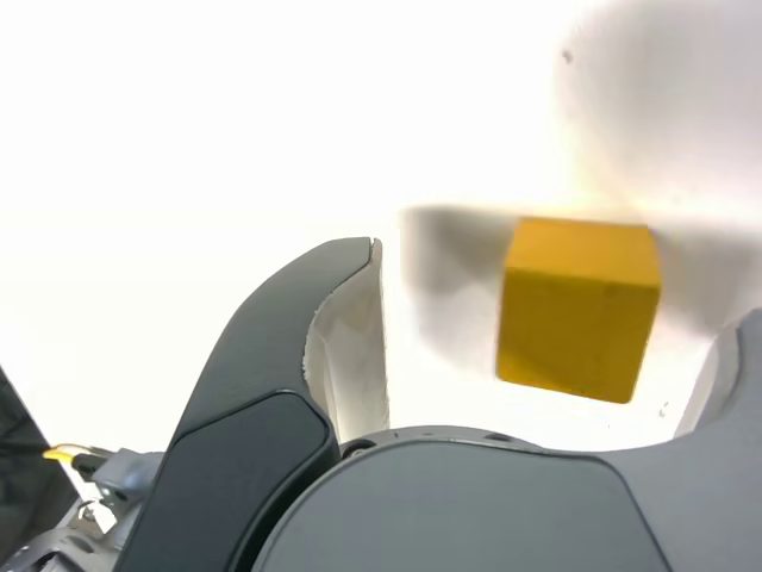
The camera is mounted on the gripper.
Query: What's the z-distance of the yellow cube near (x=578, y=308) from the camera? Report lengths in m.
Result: 0.121 meters.
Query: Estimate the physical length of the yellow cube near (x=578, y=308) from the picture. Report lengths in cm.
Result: 5.2 centimeters.
